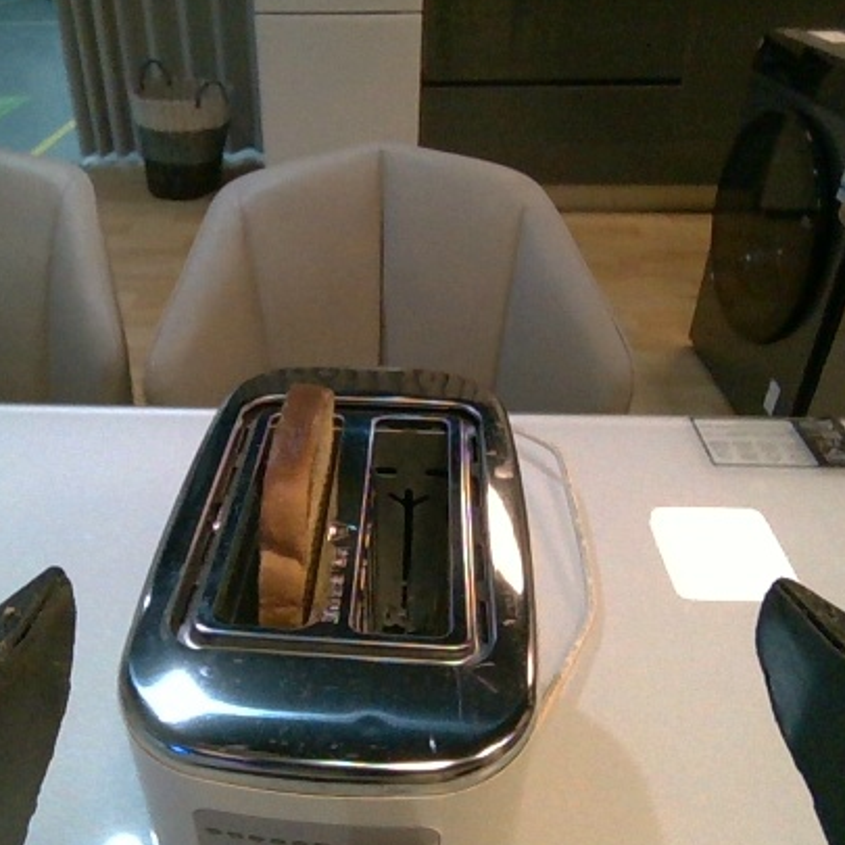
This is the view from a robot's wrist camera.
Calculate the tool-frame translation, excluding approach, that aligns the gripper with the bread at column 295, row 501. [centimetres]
Move 2.7 centimetres to the left and 11.1 centimetres down.
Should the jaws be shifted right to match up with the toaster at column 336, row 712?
No.
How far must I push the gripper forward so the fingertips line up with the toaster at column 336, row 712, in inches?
4.2 inches along the approach axis.
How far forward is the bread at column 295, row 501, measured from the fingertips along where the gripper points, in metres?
Around 0.175 metres to go.
